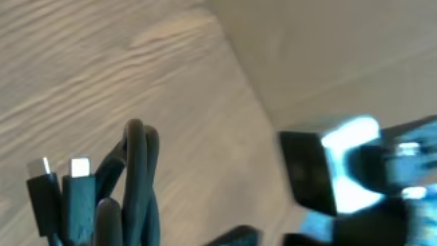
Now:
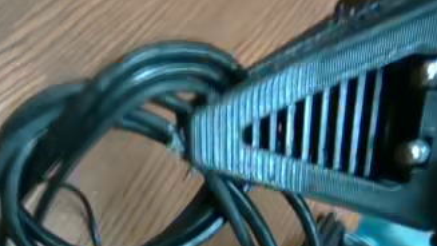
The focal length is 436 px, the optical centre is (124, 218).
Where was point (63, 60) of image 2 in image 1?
[16, 170]
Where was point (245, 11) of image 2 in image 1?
[172, 148]
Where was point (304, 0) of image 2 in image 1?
[217, 146]
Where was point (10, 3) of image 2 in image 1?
out of view
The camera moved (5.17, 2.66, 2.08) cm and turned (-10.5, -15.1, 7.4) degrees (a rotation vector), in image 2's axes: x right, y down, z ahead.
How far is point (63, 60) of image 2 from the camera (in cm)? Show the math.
Match in image 1: (16, 170)
Lens distortion: small
Without the rotation = (16, 170) rotated by (10.5, 15.1, -7.4) degrees = (121, 96)
Shift in x = 121 - 63 = 58 px
Pixels from centre = 121 - 124 = -3 px
Depth = (focal length × move right - pixels from centre × move ahead) / shift = (436 × 5.17 - (-3) × 2.08) / 58 = (2254.12 - (-6.24)) / 58 = 2260.36 / 58 = 39.0 cm
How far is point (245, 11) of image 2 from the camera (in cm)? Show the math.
Match in image 1: (172, 148)
Lens distortion: small
Without the rotation = (172, 148) rotated by (10.5, 15.1, -7.4) degrees = (284, 40)
Shift in x = 284 - 245 = 39 px
Pixels from centre = 284 - 124 = 160 px
Depth = (focal length × move right - pixels from centre × move ahead) / shift = (436 × 5.17 - 160 × 2.08) / 39 = (2254.12 - 332.8) / 39 = 1921.32 / 39 = 49.3 cm
